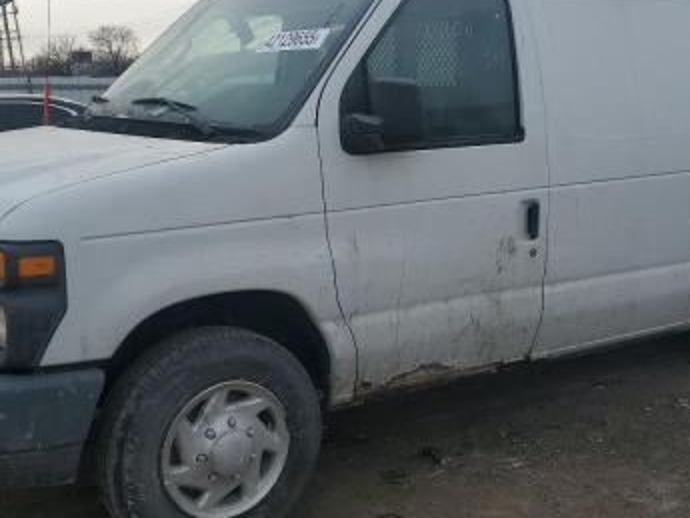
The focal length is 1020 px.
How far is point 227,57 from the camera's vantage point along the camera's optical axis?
14.0 ft

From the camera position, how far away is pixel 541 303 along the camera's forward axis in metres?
4.46

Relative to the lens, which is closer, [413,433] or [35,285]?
[35,285]

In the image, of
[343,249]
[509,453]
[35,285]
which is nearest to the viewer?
[35,285]

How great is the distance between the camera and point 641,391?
555 centimetres

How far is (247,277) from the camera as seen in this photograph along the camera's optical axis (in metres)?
3.63

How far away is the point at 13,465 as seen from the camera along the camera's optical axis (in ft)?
10.9

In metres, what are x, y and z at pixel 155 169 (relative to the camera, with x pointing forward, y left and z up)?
(3.48, 0.64, 0.31)

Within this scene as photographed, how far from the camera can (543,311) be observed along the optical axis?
14.7 feet

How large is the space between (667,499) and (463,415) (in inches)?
49.1

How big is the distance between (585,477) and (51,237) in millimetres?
2494

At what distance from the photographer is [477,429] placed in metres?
4.99

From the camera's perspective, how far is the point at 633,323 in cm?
489

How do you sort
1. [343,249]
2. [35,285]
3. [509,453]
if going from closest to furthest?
[35,285], [343,249], [509,453]

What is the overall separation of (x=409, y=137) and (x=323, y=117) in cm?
36

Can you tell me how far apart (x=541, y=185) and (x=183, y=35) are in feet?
5.90

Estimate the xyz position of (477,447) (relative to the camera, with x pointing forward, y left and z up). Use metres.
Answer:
(4.76, -0.61, -0.87)

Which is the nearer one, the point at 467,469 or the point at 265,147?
the point at 265,147

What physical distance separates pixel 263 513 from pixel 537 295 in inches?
59.4

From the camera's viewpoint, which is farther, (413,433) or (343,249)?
(413,433)

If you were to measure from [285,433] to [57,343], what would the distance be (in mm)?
936

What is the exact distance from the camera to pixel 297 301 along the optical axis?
3793 mm

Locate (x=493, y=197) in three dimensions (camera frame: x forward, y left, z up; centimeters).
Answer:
(421, -61, 26)
